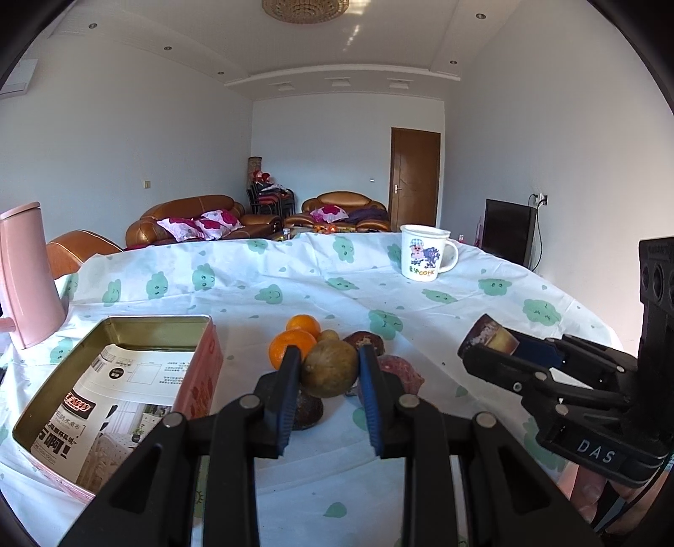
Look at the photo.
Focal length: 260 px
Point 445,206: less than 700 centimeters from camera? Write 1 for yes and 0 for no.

1

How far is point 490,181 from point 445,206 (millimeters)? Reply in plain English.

A straight line from point 490,181 to point 445,206 would be 1762 millimeters long.

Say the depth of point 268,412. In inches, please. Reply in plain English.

The camera is separated from point 268,412 by 2.9 inches.

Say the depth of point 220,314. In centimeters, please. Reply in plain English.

Point 220,314 sits 33.1 centimeters from the camera.

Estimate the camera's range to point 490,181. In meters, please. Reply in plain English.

The range from the camera to point 490,181 is 2.165 meters.

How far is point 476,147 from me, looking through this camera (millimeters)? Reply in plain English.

Point 476,147 appears at a camera distance of 2442 millimeters.

